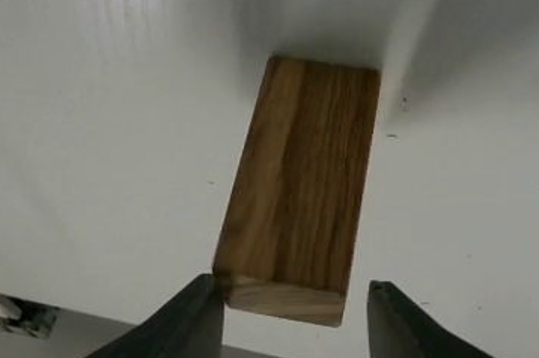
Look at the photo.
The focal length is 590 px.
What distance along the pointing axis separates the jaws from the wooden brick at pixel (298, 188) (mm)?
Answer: Around 8 millimeters to go.
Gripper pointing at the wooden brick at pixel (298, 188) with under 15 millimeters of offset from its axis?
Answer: no
